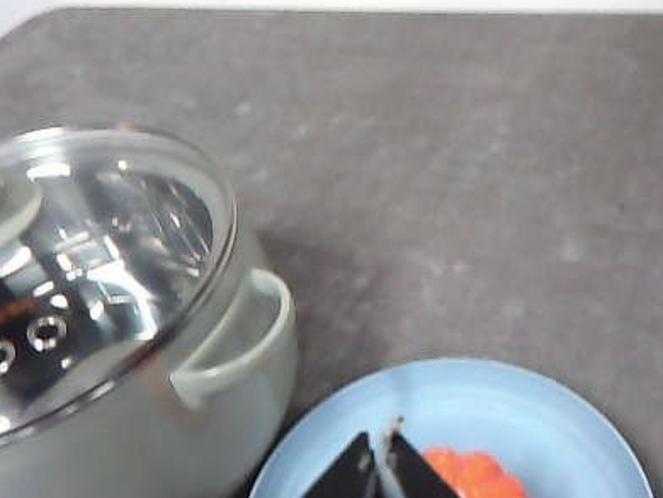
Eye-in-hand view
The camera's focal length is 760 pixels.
Distance of the blue plate at [589, 485] from camera < 0.82 metres?
a: Yes
b: No
a
Which is at less depth: the spot at [351, 471] or the spot at [653, 5]?
a: the spot at [653, 5]
b: the spot at [351, 471]
b
For this image, determine the depth of the spot at [473, 99].
a: 0.474 metres
b: 0.336 metres
c: 0.667 metres
c
Is the spot at [490, 56] nearer than 0.29 metres to the camera or not?
a: No
b: Yes
a
the spot at [454, 177] or the spot at [226, 345] nearer to camera
a: the spot at [226, 345]
b: the spot at [454, 177]
a
What distance is there between the blue plate at [589, 485] and the spot at [351, 471]?
a: 0.168 metres
b: 0.549 metres
c: 0.304 metres
c
Work out how far the spot at [430, 483] is from the camera's viewpoint.
a: 0.073 metres
b: 0.215 metres
c: 0.150 metres
d: 0.105 metres
d
